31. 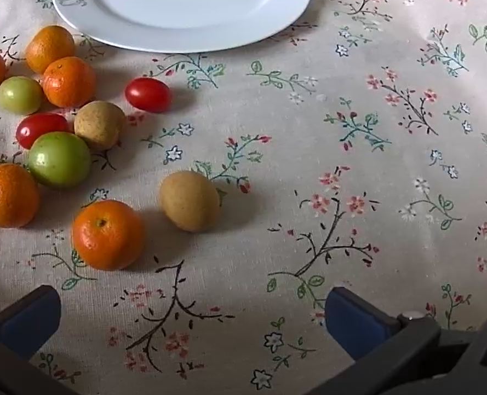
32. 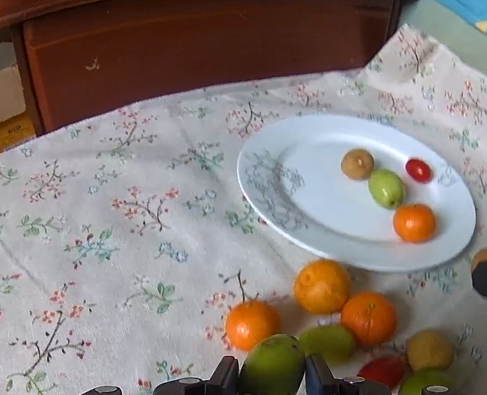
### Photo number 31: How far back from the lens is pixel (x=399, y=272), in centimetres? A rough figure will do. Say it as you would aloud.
twenty centimetres

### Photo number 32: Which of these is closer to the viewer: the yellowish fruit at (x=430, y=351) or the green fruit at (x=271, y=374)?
the green fruit

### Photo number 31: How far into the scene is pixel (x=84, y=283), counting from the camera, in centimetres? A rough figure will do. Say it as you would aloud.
eighteen centimetres

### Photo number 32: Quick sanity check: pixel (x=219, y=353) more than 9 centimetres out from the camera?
yes

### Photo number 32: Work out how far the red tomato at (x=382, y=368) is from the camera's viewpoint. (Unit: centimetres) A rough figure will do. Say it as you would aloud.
eighteen centimetres

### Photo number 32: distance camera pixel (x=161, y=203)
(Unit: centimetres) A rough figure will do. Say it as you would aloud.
twenty-nine centimetres

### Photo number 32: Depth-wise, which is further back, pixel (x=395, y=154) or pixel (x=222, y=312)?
pixel (x=395, y=154)

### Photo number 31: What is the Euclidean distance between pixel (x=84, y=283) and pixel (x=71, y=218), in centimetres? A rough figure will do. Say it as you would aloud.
four centimetres

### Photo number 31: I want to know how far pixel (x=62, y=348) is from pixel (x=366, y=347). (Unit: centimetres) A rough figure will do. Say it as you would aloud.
thirteen centimetres

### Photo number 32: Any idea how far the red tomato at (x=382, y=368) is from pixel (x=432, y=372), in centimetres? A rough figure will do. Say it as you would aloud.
three centimetres

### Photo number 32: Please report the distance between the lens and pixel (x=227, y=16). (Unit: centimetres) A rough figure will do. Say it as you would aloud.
thirty-eight centimetres

